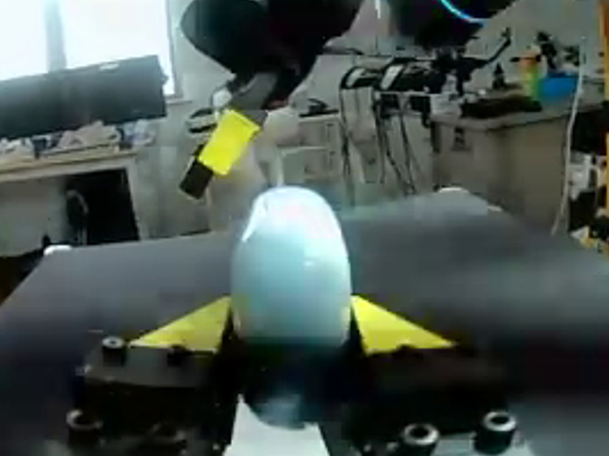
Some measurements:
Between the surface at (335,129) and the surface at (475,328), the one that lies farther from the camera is the surface at (335,129).
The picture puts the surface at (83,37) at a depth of 2.55 m.
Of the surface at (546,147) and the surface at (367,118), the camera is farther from the surface at (367,118).
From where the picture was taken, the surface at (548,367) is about 0.32 m away.
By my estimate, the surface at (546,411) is 0.27 m from the camera.
